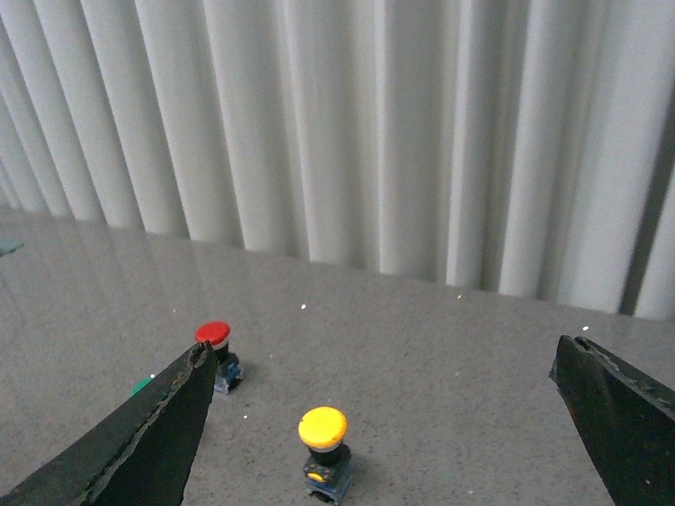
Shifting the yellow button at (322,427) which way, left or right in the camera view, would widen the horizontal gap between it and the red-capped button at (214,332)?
right
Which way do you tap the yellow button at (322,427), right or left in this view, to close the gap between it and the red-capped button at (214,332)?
left
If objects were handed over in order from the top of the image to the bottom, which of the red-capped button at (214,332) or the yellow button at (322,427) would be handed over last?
the yellow button
